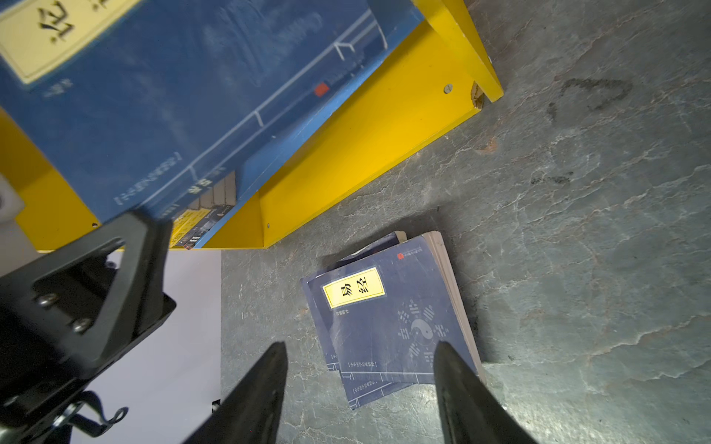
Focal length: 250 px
> Along the tool's pointing axis, how far past the tip is the navy book located at (389, 304) in m?
roughly 0.148 metres
> From the jaws, how far left or right is the navy book located at (389, 304) in m?
right by 0.036 metres
